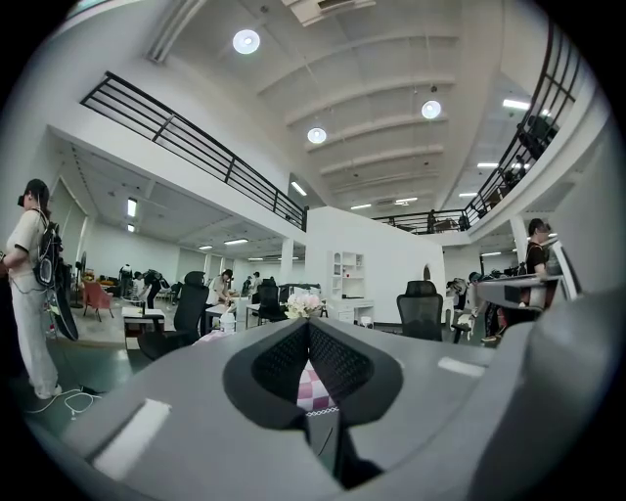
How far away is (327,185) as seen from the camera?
262.58 inches

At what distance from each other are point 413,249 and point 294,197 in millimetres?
4169

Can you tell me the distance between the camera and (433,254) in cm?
319.1

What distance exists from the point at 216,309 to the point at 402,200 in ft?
25.241

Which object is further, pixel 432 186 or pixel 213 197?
pixel 432 186

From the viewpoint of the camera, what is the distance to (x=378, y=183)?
19.752 ft

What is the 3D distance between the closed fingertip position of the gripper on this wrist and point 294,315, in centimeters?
67.8

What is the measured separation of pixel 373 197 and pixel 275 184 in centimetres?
466.7

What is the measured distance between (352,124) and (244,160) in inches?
146.35

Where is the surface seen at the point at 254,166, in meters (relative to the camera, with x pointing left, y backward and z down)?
(1.361, -3.360, -2.053)

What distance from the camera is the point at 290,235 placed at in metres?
4.166

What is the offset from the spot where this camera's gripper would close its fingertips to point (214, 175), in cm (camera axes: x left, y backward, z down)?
(179.4, -226.7, -142.6)

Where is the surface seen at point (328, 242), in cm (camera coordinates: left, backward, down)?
(-58.0, -430.9, -15.7)

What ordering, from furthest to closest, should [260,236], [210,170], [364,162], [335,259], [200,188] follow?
[364,162] > [260,236] > [335,259] > [210,170] > [200,188]

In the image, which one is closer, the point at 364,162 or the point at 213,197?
the point at 213,197

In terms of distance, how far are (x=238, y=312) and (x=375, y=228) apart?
13.774 ft

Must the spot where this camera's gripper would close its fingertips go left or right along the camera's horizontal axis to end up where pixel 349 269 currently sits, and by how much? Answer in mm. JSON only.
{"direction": "right", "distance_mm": 1058}

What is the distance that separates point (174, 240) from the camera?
4.634m

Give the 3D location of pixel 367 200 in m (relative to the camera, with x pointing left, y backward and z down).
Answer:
(-2.778, -6.518, -2.242)

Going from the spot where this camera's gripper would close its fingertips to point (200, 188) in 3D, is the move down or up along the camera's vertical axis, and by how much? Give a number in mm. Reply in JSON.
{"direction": "up", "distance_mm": 1018}

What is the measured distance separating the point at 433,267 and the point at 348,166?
4.811 m

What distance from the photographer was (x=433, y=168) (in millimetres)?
4621

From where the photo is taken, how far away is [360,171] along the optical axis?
18.910 feet

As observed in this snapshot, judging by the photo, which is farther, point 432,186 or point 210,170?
point 432,186

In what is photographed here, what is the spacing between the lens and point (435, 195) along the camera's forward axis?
526.4 centimetres

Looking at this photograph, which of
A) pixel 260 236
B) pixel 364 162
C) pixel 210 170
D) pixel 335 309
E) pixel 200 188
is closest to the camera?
pixel 200 188

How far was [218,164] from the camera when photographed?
8.189ft
